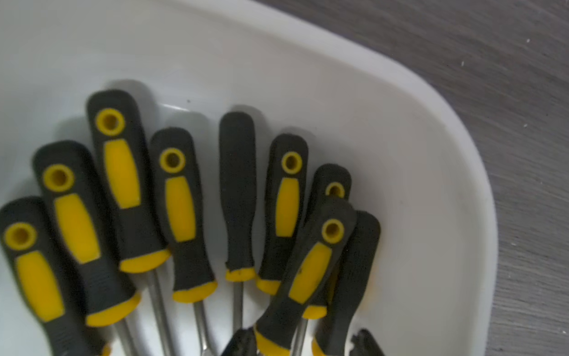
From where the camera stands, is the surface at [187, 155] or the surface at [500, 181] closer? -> surface at [187, 155]
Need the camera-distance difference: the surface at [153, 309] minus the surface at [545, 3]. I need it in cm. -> -4.4
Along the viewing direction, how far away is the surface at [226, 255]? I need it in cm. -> 12.9
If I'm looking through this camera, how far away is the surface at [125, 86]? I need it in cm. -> 11.0
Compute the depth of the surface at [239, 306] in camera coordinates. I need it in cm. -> 12.8
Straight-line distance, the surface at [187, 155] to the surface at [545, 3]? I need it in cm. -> 21.6
